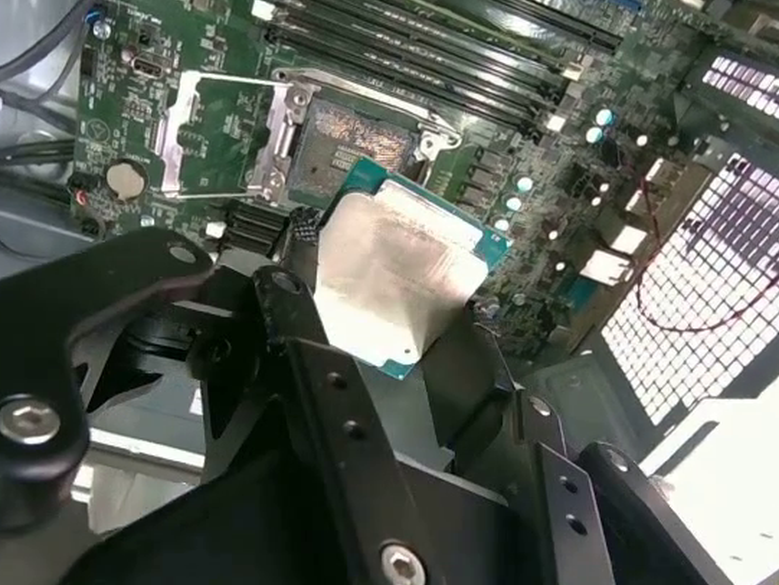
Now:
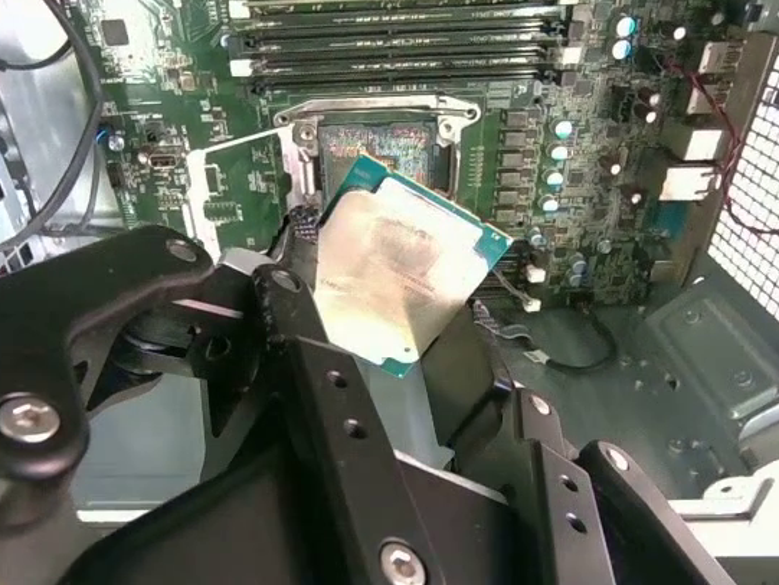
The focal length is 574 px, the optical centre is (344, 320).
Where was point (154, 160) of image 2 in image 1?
[138, 64]
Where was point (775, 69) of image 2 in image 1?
[702, 199]
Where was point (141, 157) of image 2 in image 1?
[125, 56]
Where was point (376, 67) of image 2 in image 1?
[386, 63]
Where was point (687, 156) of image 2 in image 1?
[613, 245]
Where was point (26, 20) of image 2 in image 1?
out of view
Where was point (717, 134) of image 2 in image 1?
[642, 235]
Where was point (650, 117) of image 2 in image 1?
[595, 201]
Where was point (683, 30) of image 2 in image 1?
[645, 139]
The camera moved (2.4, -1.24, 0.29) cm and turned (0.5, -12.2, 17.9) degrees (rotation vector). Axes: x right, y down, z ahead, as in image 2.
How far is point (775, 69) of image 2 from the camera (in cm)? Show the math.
Same point in image 1: (702, 199)
Lens distortion: small
With the camera's turn undone = (702, 199) rotated by (-0.5, 12.2, -17.9) degrees = (829, 42)
Parallax in x = 829 - 775 = 54 px
Pixels from centre = 829 - 344 = 485 px
Depth = (focal length * move right - pixels from centre * move ahead) / parallax = (574 * 2.4 - 485 * 0.29) / 54 = (1377.6 - 140.65) / 54 = 1236.95 / 54 = 22.9 cm
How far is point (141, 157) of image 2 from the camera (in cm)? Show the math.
Same point in image 1: (125, 56)
Lens distortion: small
With the camera's turn undone = (125, 56) rotated by (-0.5, 12.2, -17.9) degrees = (192, 136)
Parallax in x = 192 - 141 = 51 px
Pixels from centre = 192 - 344 = -152 px
Depth = (focal length * move right - pixels from centre * move ahead) / parallax = (574 * 2.4 - (-152) * 0.29) / 51 = (1377.6 - (-44.08)) / 51 = 1421.68 / 51 = 27.9 cm
